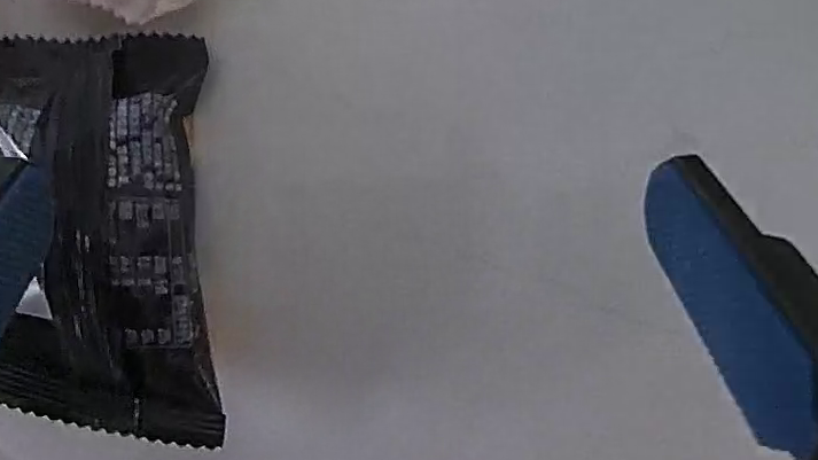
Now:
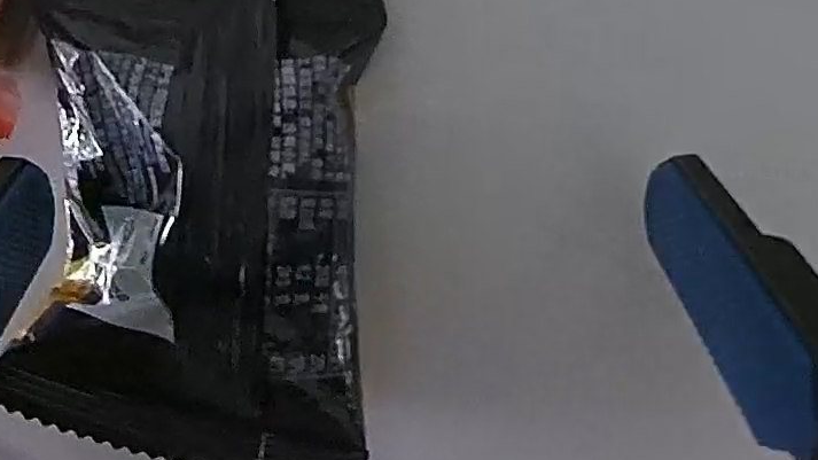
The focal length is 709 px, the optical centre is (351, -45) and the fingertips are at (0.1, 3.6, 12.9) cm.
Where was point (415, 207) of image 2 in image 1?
[248, 212]
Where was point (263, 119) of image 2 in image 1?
[101, 145]
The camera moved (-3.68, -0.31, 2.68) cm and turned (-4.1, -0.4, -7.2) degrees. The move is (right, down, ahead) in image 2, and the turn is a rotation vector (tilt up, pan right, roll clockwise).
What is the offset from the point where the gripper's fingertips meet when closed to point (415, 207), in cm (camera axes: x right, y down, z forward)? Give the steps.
Same point in image 1: (248, 212)
Lens distortion: small
Without the rotation = (248, 212) rotated by (4.1, 0.4, 7.2) degrees = (228, 142)
Disparity in x = 228 - 415 = -187 px
Pixels from centre = 228 - 351 = -123 px
Depth = (focal length * move right - pixels from centre * move ahead) / disparity = (709 * (-3.68) - (-123) * 2.68) / (-187) = (-2609.12 - (-329.64)) / (-187) = -2279.48 / (-187) = 12.2 cm
Right of the camera: about 1.2 cm
Down from the camera: about 4.5 cm
From the fingertips = (right, down, depth) - fingertips = (1.2, 4.5, 12.2) - (0.1, 3.6, 12.9) = (1.1, 0.9, -0.7) cm
Is that point where the fingertips would close? yes
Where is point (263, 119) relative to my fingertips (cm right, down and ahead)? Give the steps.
Same point in image 1: (101, 145)
Lens distortion: too large to triangulate
Estimated depth: about 9.9 cm
Right of the camera = (x - centre x) * depth / focal length = (263 - 351) * 9.9 / 709 = -1.2 cm
Down from the camera = (y - centre y) * depth / focal length = (119 - (-45)) * 9.9 / 709 = 2.3 cm
From the fingertips = (right, down, depth) - fingertips = (-1.2, 2.3, 9.9) - (0.1, 3.6, 12.9) = (-1.3, -1.3, -3.0) cm
Is that point where the fingertips would close? no
